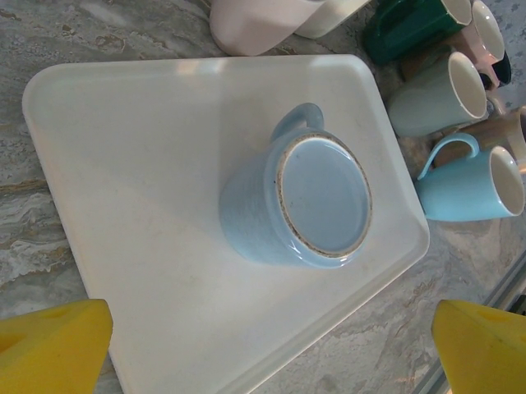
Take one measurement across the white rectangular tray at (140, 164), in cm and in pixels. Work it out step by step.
True size ≈ 27.4 cm
Edge pixels: (185, 60), (293, 357)
Apparent size = √((293 - 185)² + (357 - 60)²) = 316 px
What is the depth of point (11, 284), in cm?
19.1
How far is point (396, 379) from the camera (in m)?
0.35
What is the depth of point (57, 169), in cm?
21.3
